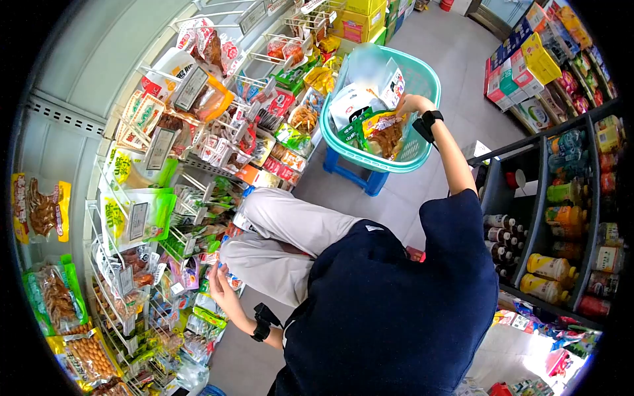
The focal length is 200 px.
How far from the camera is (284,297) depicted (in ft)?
1.86

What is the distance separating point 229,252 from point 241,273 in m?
0.08

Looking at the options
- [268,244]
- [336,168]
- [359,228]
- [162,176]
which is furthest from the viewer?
[336,168]

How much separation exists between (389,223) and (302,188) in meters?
0.53

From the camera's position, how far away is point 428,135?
428mm

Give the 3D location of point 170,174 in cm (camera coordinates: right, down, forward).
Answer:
(-42.7, -5.9, 45.5)

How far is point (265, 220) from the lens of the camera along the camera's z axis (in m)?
0.61

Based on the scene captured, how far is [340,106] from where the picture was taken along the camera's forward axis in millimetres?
529

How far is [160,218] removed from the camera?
0.44 metres

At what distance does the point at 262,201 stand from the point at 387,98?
1.655 ft

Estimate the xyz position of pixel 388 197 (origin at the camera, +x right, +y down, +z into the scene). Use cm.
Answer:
(40.3, 1.7, 118.6)

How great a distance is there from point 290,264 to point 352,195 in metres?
0.67

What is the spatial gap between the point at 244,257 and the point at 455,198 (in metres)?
0.58

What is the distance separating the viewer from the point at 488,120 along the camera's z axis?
1.12 meters

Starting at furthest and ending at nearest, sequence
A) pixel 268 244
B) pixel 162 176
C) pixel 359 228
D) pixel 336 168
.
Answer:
pixel 336 168, pixel 268 244, pixel 359 228, pixel 162 176

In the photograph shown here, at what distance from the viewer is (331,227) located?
58.7cm

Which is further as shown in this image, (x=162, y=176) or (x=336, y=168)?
(x=336, y=168)

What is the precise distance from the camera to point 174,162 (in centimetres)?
45.0

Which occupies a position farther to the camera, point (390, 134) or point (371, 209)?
point (371, 209)

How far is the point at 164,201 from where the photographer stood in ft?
1.42

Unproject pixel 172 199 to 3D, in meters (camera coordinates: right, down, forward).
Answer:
(-0.421, 0.011, 0.463)

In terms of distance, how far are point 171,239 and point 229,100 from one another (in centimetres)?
53.1

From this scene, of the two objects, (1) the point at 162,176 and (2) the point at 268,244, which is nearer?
(1) the point at 162,176
